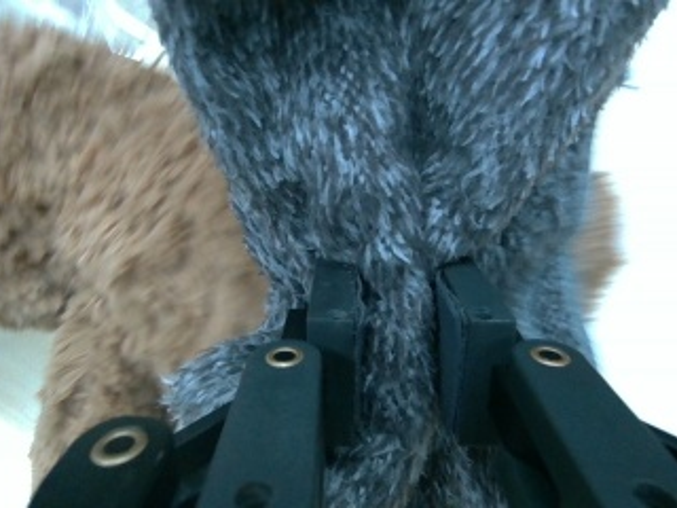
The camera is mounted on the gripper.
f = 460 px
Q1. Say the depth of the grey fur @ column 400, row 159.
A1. Depth: 8.7 cm.

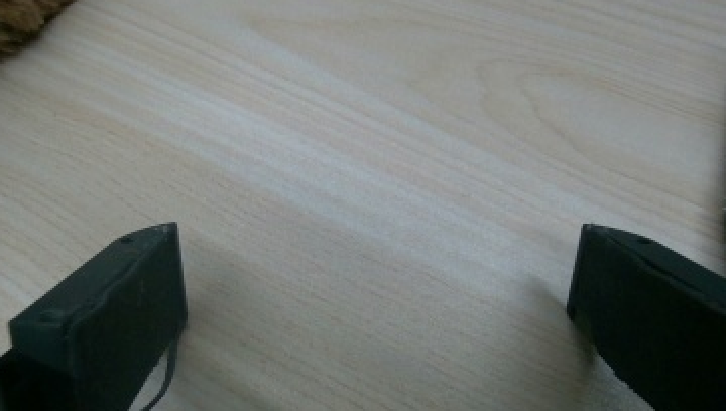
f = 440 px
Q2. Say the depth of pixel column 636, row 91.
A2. Depth: 13.8 cm.

